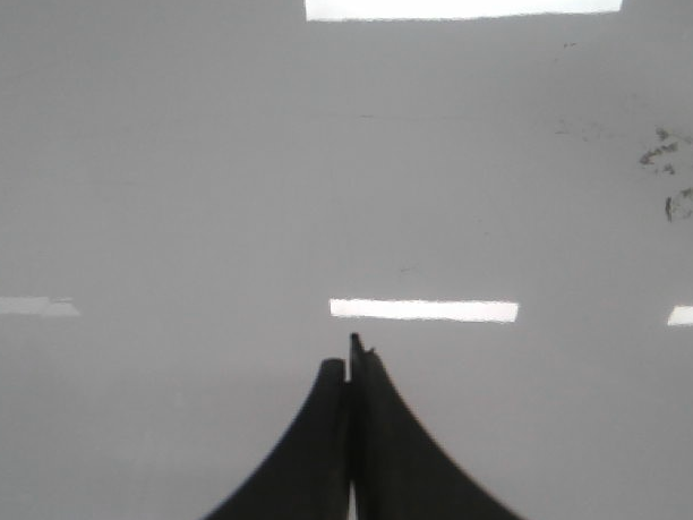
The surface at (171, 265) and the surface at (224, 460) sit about 121 mm from each other.
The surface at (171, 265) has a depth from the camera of 349 mm.
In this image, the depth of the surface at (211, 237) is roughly 350 mm.
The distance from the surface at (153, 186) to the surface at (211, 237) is 51 mm.
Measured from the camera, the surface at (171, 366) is 340 mm away.
